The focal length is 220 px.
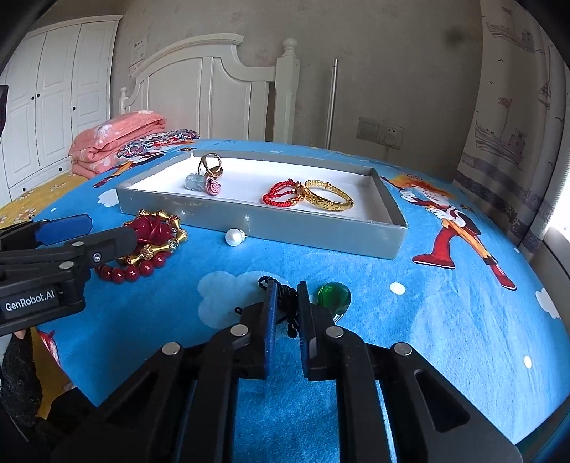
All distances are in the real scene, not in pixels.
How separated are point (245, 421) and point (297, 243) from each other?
0.448 feet

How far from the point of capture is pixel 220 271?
149mm

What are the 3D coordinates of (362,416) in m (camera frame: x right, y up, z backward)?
(0.019, -0.046, -0.039)

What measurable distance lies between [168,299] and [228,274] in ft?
0.15

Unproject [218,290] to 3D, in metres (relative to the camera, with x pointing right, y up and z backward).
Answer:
(-0.044, -0.035, -0.135)

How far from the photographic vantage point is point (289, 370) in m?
0.09

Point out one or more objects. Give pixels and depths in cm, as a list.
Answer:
- tray (320, 232): 16.9 cm

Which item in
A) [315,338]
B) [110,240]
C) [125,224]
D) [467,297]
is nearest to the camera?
[315,338]

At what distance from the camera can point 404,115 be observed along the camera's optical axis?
64.8 cm

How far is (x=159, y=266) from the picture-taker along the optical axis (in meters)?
0.14

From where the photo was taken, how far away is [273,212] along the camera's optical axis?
16.6 centimetres

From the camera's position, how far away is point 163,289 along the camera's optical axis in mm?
128

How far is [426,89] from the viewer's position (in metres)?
0.55

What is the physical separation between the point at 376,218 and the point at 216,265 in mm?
168

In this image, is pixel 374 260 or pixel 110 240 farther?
pixel 374 260

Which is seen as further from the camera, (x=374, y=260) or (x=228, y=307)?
(x=374, y=260)

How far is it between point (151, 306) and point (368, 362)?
125 mm

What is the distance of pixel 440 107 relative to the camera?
1.843 feet
